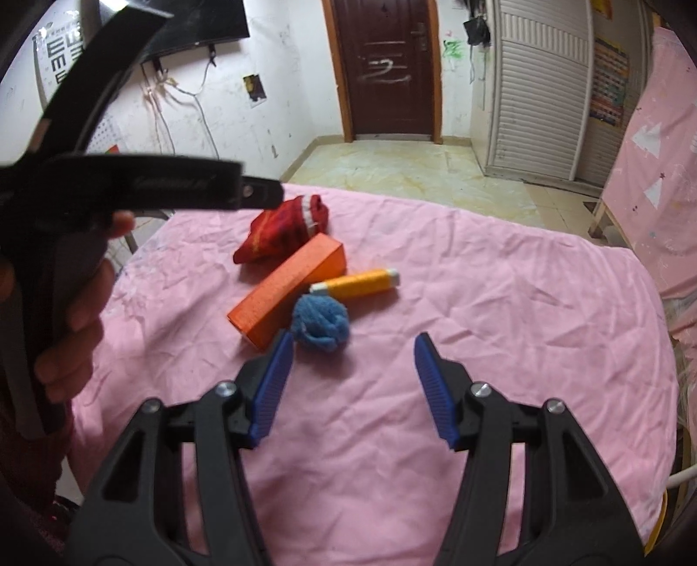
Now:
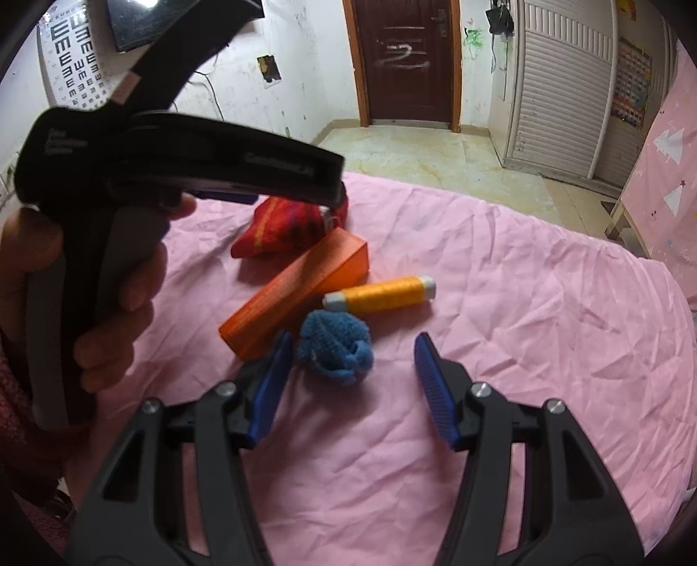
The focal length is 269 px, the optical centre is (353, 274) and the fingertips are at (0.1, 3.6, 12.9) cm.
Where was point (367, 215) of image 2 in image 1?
[346, 224]
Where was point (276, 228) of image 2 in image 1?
[269, 236]
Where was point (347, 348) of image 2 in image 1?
[329, 321]
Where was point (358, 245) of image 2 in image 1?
[335, 246]
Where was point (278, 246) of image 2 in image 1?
[271, 250]
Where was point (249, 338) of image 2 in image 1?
[252, 320]
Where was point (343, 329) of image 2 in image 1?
[325, 307]
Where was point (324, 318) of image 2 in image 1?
[311, 299]
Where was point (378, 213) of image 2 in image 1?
[354, 222]
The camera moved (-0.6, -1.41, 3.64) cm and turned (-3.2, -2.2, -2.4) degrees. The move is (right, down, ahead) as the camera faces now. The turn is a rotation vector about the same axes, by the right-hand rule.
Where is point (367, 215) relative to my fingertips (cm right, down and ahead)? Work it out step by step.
In image 1: (346, 224)
Lens distortion: small
Corrected for the turn = (346, 224) rotated by (3.2, 2.2, 2.4) degrees = (359, 208)
Disparity in x = 359 - 367 = -8 px, too small to triangulate
Depth ≈ 19.3 cm
Right of the camera = (x - centre x) × depth / focal length = (367 - 353) × 19.3 / 269 = 1.0 cm
Down from the camera = (y - centre y) × depth / focal length = (215 - 274) × 19.3 / 269 = -4.2 cm
From the fingertips = (right, down, depth) - fingertips = (1.0, -4.2, 19.3) - (0.1, 3.6, 12.9) = (0.9, -7.8, 6.4) cm
Between the fingers? no
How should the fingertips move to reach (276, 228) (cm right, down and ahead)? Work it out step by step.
In image 1: (269, 236)
Lens distortion: too large to triangulate
Depth ≈ 15.9 cm
Right of the camera ≈ -4.7 cm
Down from the camera ≈ -2.8 cm
From the fingertips = (right, down, depth) - fingertips = (-4.7, -2.8, 15.9) - (0.1, 3.6, 12.9) = (-4.8, -6.4, 3.0) cm
Between the fingers? no
